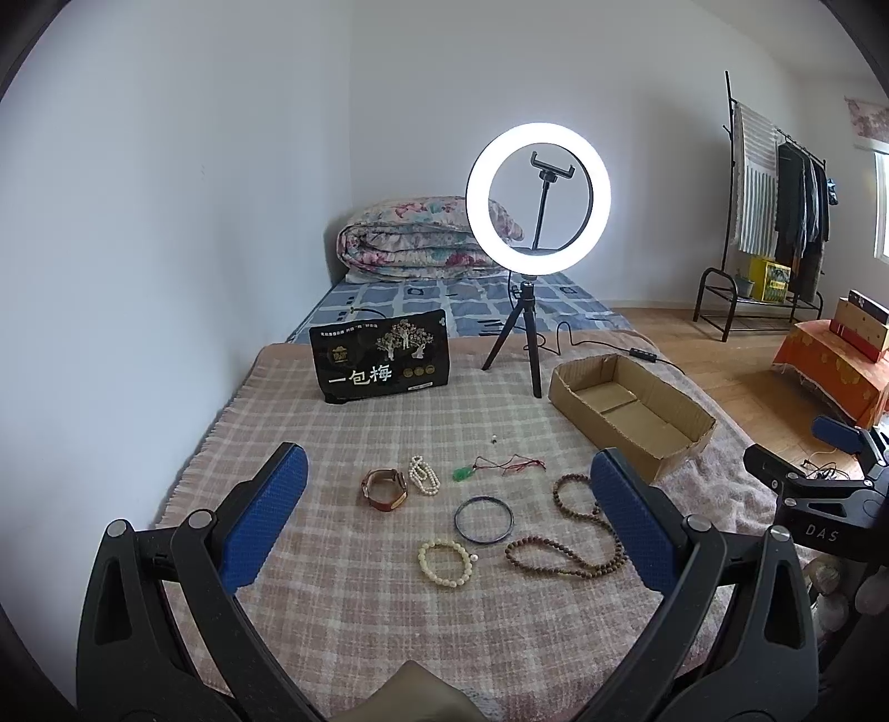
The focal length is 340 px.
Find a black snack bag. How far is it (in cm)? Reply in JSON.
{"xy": [378, 357], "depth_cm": 58.1}
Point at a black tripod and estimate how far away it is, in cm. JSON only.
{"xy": [550, 174], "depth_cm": 46.2}
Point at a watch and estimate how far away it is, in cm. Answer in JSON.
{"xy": [384, 475], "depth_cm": 42.3}
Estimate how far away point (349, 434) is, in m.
0.511
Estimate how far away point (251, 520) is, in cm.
7.1
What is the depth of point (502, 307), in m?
1.078
